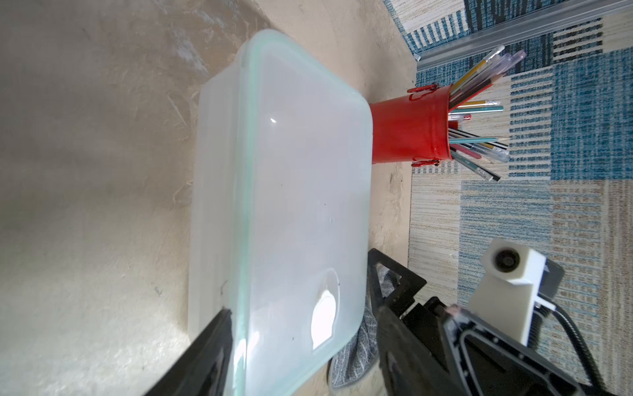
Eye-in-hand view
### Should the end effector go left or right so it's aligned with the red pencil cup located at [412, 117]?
right

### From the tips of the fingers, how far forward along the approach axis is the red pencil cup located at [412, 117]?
roughly 24.5 centimetres

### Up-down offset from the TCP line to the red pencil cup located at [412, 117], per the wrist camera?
up by 3.8 centimetres

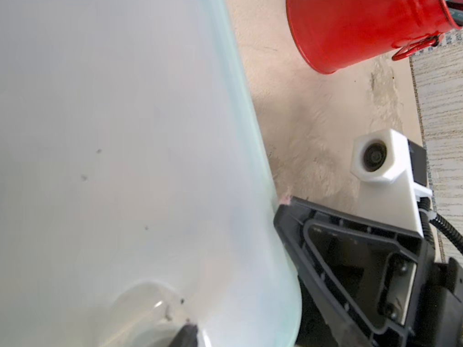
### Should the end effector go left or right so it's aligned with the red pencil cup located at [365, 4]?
right

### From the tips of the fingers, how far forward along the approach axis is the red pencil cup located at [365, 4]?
roughly 18.6 centimetres

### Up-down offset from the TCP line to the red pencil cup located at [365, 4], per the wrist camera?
up by 8.5 centimetres

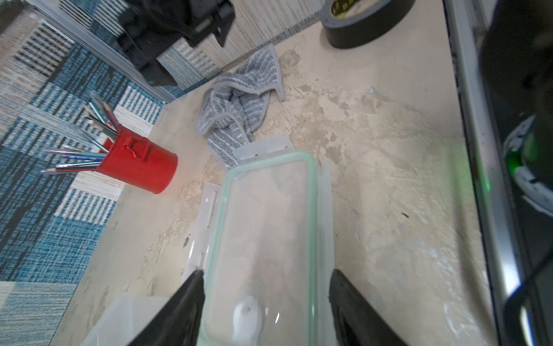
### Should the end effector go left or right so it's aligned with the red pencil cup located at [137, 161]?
left

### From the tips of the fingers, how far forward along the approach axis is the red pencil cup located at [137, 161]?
roughly 25.6 centimetres

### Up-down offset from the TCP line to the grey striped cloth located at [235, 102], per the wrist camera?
up by 3.2 centimetres

